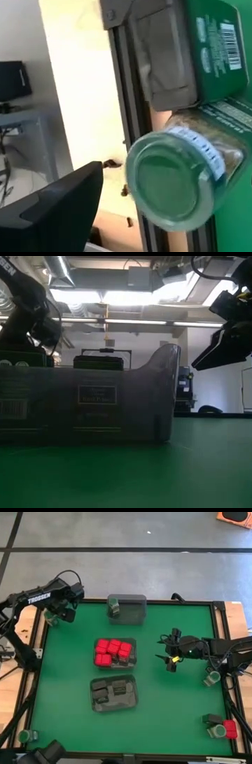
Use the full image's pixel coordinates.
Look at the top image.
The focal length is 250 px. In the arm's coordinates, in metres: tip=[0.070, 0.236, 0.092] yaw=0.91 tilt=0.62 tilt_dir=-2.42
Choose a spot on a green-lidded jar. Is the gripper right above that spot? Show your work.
Green-lidded jar: pixel (189, 172)
Spot straight below the gripper: (172, 176)
Offset right in the image ≈ 0.011 m
Offset up in the image ≈ 0.006 m
Image right, in the arm's axes = (cos(yaw), sin(yaw)) = (cos(0.91), sin(0.91)) = (0.614, 0.790)
Image up, in the arm's axes = (-sin(yaw), cos(yaw)) = (-0.790, 0.614)
Move = offset right × image right + offset up × image up = 0.011 × (0.614, 0.790) + 0.006 × (-0.790, 0.614) = (0.002, 0.012) m
Target = tip + move = (0.070, 0.236) + (0.002, 0.012) = (0.072, 0.248) m
Distance to move = √(0.002² + 0.012²) = 0.012 m
Lined up (within 0.02 m)? 0.012 < 0.02, so yes
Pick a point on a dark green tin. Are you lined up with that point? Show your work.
Dark green tin: pixel (210, 39)
Spot straight below the gripper: (172, 176)
Offset right in the image ≈ -0.004 m
Offset up in the image ≈ 0.060 m
Image right, in the arm's axes = (cos(yaw), sin(yaw)) = (cos(0.91), sin(0.91)) = (0.614, 0.790)
Image up, in the arm's axes = (-sin(yaw), cos(yaw)) = (-0.790, 0.614)
Move = offset right × image right + offset up × image up = -0.004 × (0.614, 0.790) + 0.060 × (-0.790, 0.614) = (-0.050, 0.034) m
Target = tip + move = (0.070, 0.236) + (-0.050, 0.034) = (0.020, 0.270) m
Distance to move = √((-0.050)² + 0.034²) = 0.060 m
Lined up (within 0.02 m)? 0.060 ≥ 0.02, so no
